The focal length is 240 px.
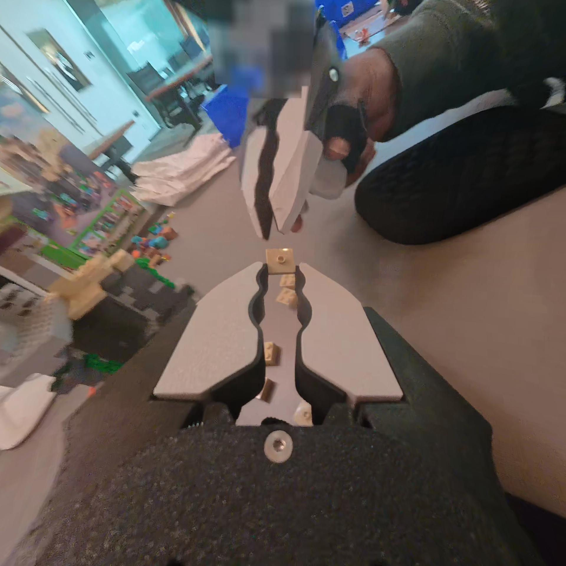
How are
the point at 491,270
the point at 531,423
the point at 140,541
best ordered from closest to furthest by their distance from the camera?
the point at 140,541
the point at 531,423
the point at 491,270

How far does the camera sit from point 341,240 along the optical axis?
25.1 cm

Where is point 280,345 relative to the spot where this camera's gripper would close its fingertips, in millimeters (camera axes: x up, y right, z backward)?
(-64, -1, -64)

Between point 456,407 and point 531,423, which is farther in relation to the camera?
point 531,423

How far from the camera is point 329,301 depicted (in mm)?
97

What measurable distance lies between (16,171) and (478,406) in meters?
0.65

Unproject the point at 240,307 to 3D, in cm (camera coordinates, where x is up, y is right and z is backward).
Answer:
(-1.0, -1.7, -9.2)

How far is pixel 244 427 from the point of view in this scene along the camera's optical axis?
0.170 ft

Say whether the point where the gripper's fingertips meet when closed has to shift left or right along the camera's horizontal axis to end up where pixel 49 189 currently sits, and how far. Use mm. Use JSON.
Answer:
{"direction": "left", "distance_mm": 411}

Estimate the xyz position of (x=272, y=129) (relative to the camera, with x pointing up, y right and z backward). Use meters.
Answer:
(0.108, -0.007, -0.167)

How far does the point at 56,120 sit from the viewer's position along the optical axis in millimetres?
3892

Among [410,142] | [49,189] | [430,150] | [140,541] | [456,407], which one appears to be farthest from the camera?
[49,189]

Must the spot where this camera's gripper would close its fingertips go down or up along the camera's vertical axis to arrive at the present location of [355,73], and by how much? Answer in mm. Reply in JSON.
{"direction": "up", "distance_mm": 149}

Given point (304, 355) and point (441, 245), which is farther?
point (441, 245)

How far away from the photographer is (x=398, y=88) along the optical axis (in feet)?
0.66

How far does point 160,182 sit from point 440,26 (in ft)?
1.69

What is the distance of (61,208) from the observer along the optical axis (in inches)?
16.89

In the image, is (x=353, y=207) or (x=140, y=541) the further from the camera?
(x=353, y=207)

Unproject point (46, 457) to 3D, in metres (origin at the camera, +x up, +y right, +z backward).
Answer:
(-0.174, -0.235, -0.236)

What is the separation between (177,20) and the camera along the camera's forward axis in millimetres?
3872

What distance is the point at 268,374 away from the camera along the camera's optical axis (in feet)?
0.64

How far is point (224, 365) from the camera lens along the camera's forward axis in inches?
2.76

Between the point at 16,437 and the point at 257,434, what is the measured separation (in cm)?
38.9

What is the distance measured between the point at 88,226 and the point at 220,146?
12.51 inches

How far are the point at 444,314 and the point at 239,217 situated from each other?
296mm

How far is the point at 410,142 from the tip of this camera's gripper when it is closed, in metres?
0.28

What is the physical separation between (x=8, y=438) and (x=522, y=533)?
44.4 cm
